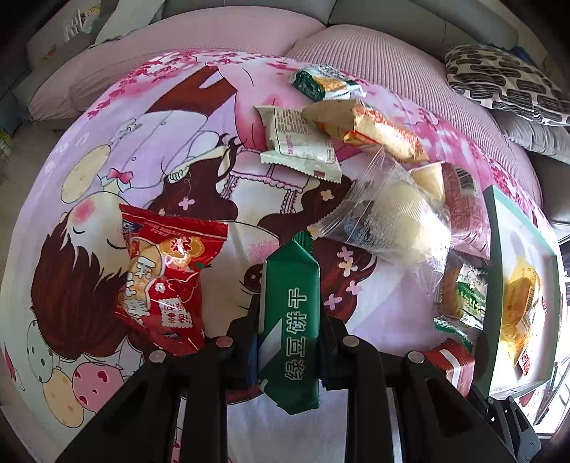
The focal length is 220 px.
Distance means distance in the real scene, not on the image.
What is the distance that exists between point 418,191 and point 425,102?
0.935 feet

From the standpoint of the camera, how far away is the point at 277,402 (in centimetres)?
7.8

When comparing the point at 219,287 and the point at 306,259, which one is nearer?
the point at 306,259

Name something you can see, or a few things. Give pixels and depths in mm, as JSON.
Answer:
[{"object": "cartoon-print sheet", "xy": [150, 142], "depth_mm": 148}, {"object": "red snack bag", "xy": [167, 278], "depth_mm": 97}, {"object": "long green biscuit pack", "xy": [290, 321], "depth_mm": 86}]

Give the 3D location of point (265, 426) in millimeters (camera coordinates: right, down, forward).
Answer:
(-12, 115, 103)

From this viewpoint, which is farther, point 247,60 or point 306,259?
point 247,60

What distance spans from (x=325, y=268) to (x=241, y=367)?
0.089 metres

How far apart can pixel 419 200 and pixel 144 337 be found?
20.0 centimetres

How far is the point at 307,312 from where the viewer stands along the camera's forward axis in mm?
86

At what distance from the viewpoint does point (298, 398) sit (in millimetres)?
77

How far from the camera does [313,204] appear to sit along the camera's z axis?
0.508 ft

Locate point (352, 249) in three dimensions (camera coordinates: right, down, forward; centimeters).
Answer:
(4.8, 0.3, 14.8)

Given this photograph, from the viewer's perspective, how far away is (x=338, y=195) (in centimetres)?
16.0

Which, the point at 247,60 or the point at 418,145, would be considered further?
the point at 247,60

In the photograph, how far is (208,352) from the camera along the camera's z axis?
2.80 inches

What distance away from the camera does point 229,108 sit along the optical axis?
0.171 metres

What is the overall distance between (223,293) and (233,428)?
0.304 ft

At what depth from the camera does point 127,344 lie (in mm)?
109
